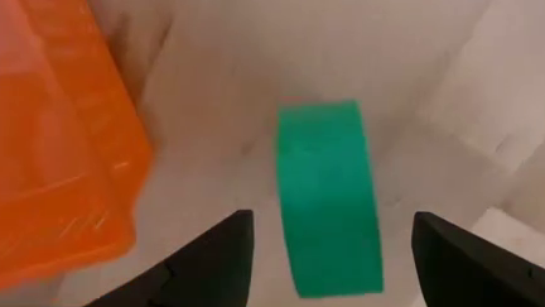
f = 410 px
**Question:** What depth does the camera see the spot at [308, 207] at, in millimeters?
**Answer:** I'd say 102 millimeters.

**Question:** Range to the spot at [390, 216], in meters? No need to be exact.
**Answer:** Around 0.16 meters.

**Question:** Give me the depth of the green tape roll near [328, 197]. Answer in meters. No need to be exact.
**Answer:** Close to 0.10 meters.

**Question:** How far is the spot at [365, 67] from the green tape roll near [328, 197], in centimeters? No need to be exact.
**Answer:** approx 6 centimeters

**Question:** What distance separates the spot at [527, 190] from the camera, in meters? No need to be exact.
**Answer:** Around 0.15 meters.

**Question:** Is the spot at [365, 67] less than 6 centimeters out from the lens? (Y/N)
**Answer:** N

